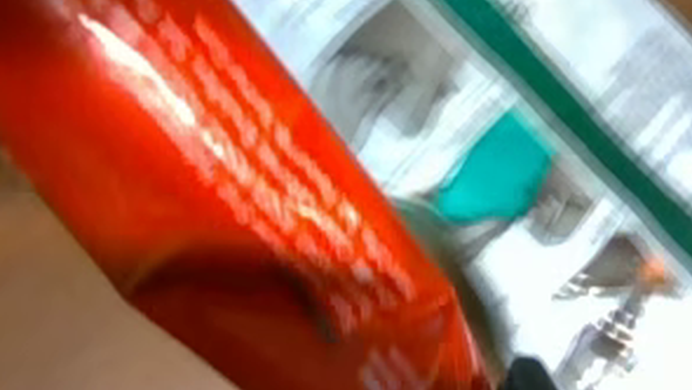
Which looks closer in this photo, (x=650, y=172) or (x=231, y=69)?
(x=231, y=69)

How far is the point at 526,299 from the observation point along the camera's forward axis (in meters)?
0.217

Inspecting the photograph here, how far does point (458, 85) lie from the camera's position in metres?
0.223

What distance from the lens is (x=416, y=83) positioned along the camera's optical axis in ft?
0.721

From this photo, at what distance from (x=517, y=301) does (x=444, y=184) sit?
40mm

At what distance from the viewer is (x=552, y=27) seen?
0.239 metres

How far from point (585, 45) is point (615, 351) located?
0.097 meters

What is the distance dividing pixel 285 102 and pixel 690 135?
8.34 inches

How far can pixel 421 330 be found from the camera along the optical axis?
0.227 ft

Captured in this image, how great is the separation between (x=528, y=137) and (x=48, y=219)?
5.46 inches

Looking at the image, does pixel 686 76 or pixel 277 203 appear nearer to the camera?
pixel 277 203

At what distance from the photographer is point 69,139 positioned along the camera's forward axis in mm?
60

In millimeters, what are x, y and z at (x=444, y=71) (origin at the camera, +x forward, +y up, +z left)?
(223, 37, -30)

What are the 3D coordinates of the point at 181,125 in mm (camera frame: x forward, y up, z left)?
(60, 5, 12)

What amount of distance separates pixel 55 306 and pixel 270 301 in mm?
176

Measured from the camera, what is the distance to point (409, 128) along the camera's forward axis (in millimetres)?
216

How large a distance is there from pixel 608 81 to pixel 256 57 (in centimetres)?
19.9

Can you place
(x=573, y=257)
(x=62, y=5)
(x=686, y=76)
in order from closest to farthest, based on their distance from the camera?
(x=62, y=5)
(x=573, y=257)
(x=686, y=76)

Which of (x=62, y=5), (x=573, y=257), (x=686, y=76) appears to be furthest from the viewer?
(x=686, y=76)

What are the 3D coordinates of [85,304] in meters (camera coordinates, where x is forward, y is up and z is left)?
(0.225, -0.030, 0.071)

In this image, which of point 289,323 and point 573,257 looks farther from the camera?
point 573,257

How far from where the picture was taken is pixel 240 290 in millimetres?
64

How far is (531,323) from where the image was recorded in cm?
21.7
